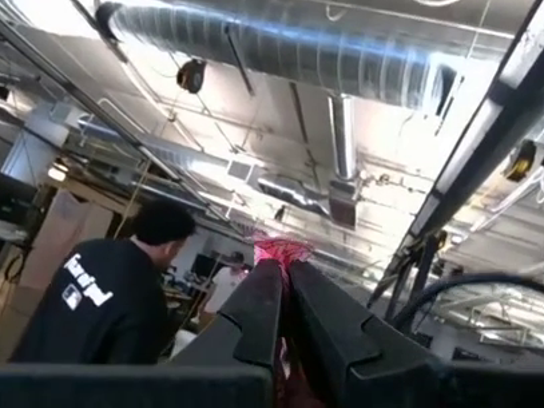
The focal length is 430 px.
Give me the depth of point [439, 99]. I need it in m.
2.3
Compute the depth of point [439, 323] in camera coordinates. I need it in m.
4.8
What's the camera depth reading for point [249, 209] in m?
5.5
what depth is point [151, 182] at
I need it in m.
5.5
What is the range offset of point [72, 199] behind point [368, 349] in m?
5.2
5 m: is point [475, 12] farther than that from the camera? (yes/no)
No.
